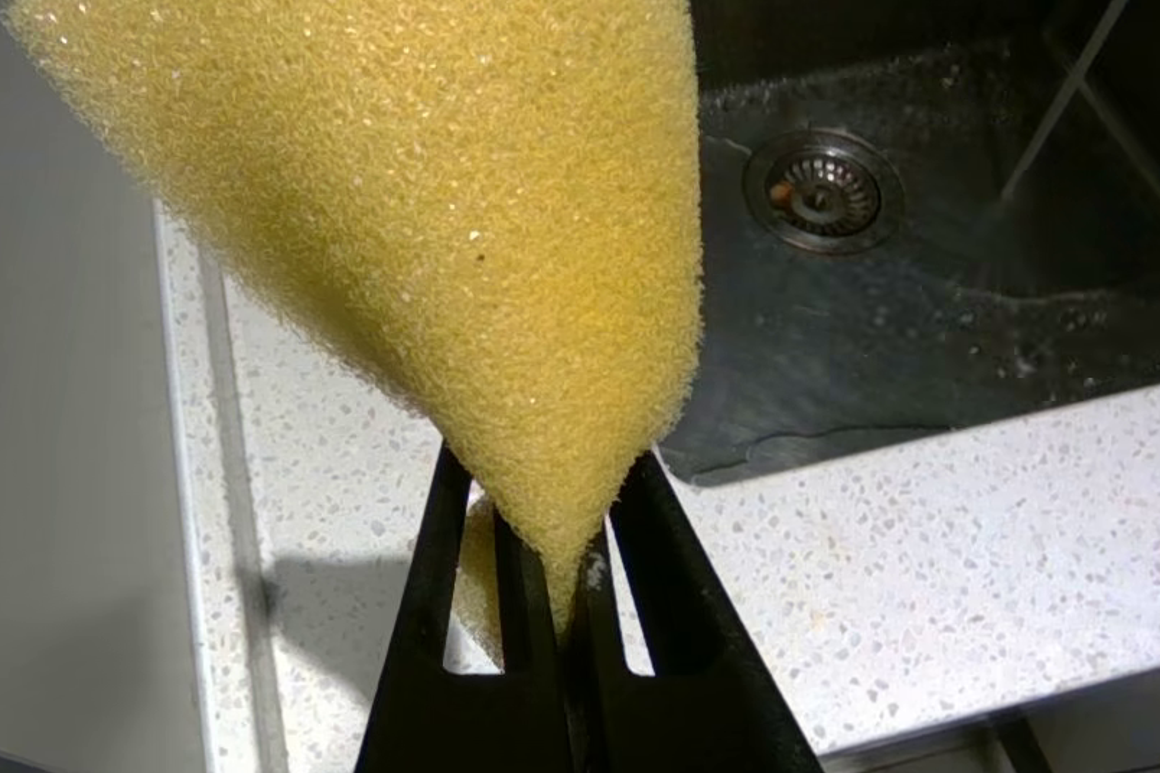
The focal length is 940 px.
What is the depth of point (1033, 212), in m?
0.68
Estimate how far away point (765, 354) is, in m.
0.65
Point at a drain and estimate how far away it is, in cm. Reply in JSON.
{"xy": [823, 186], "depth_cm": 70.8}
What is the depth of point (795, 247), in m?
0.69
